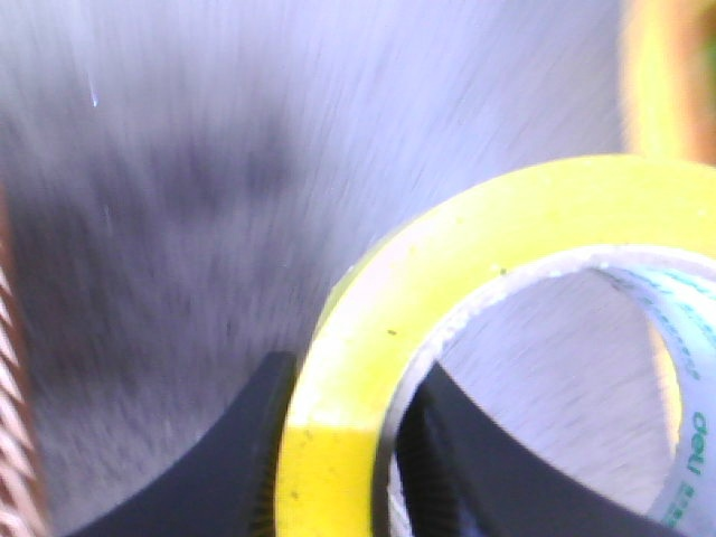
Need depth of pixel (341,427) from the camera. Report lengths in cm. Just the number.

7.9

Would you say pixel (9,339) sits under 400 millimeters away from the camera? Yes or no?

Yes

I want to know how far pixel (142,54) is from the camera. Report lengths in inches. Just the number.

11.0

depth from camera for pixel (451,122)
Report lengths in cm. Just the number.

28.8

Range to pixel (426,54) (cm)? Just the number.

29.7

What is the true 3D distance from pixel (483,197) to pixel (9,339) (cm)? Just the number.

16.7

